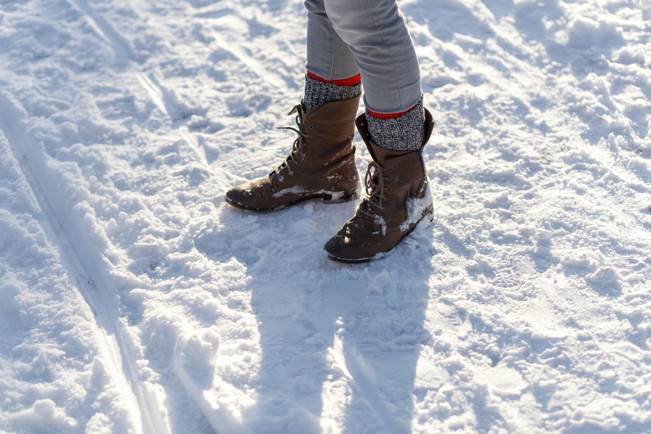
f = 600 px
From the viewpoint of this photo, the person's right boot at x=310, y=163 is 1.188 meters away.
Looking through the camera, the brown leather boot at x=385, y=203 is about 1.108 meters away.
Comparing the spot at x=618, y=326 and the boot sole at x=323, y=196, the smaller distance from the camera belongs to the spot at x=618, y=326.
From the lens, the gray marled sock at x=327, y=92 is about 1.118 meters away.
